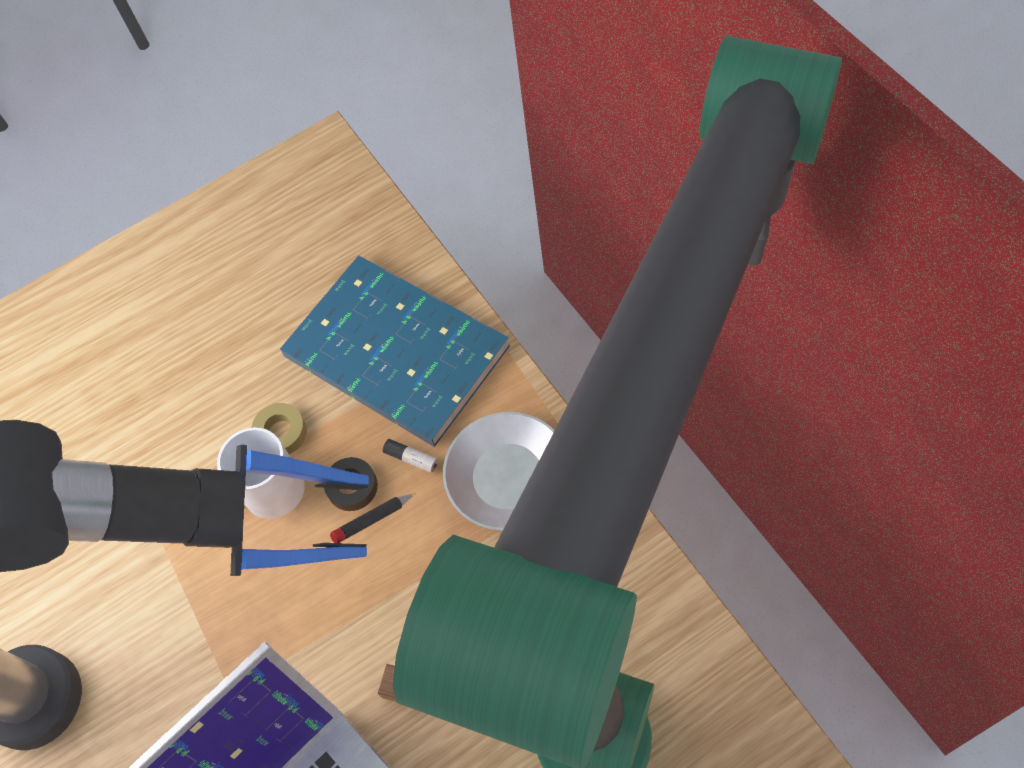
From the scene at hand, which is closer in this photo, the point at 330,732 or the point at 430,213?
the point at 330,732

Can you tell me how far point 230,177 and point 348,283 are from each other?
0.271 m

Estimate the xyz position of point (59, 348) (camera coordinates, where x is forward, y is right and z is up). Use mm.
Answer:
(1423, -583, 46)

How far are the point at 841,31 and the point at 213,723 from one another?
0.845 meters

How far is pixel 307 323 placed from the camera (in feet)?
4.523

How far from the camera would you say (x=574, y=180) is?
5.873ft

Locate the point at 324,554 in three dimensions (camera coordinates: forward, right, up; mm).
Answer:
(971, -165, -150)

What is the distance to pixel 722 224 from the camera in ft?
2.487

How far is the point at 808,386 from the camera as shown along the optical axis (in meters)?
1.442

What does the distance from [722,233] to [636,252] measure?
3.208 ft

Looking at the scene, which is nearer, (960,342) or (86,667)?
(960,342)

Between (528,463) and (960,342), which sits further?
(528,463)

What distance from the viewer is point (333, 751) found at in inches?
45.12

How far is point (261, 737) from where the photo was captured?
1.072 m

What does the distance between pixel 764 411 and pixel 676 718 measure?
1.989 ft

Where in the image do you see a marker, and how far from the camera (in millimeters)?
(369, 518), 1009 millimeters

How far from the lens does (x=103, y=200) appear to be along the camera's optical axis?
2448 mm

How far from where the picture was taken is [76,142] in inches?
99.76
